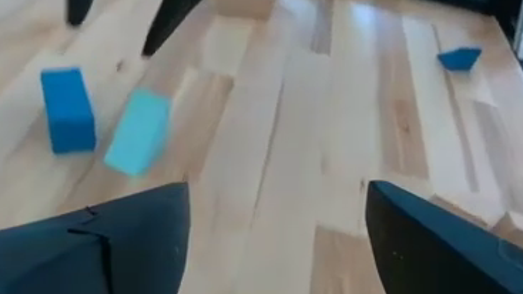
Horizontal centring requires the darker blue block at pixel <70, 117> to move toward the right.
For it to be horizontally centred in the picture, the pale cyan block at pixel <140, 134> would have to travel to the right.
